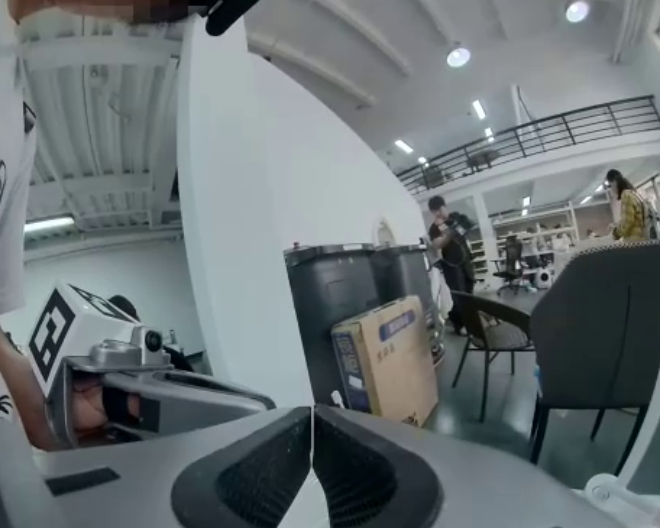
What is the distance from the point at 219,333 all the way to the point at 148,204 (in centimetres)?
303.2

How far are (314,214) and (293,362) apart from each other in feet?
5.00

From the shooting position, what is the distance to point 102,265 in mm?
2407

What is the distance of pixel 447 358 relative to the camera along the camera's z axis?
170.6 centimetres

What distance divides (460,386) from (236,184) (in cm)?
168.9

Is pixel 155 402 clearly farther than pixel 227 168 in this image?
No

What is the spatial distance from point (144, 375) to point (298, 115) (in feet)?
8.52

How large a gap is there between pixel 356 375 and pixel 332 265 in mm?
512

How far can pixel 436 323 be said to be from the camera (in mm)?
1801

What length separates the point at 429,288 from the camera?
1.79m

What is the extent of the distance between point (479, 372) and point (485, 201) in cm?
473.5

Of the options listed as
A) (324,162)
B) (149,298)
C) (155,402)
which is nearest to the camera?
(155,402)

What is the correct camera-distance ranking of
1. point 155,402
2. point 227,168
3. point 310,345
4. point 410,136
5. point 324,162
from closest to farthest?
point 155,402 < point 227,168 < point 310,345 < point 324,162 < point 410,136

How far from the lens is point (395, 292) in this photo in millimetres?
1578

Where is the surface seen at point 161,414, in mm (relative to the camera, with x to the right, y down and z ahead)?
(-86, 75, 76)

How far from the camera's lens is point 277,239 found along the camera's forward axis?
64.7 cm

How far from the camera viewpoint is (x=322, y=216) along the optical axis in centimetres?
199.7

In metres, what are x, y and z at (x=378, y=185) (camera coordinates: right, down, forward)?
(0.650, -1.047, 2.904)

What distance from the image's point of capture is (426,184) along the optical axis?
5.49m

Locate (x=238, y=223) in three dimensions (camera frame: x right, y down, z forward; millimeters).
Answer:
(-246, -115, 566)

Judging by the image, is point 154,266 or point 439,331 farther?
point 154,266

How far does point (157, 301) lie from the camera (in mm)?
2846
